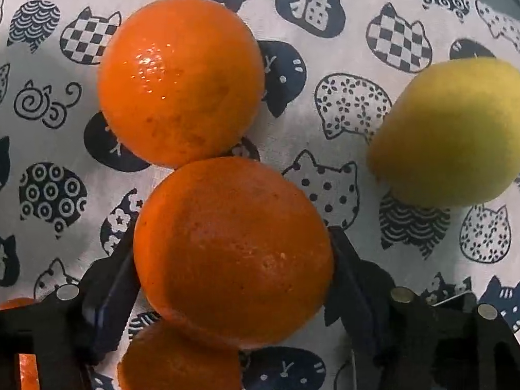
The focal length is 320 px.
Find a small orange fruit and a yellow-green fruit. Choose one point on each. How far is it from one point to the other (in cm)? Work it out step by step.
Small orange fruit: at (180, 84), depth ≈ 9.5 cm
Yellow-green fruit: at (458, 133), depth ≈ 9.0 cm
Offset in the image plane ≈ 9.5 cm
Depth offset = 9.5 - 9.0 = 0.5 cm
Total distance = √(offset in the image plane² + depth offset²) = √(9.5² + 0.5²) = 9.5 cm
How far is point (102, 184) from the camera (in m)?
0.142
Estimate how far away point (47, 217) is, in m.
0.137
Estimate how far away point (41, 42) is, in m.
0.154
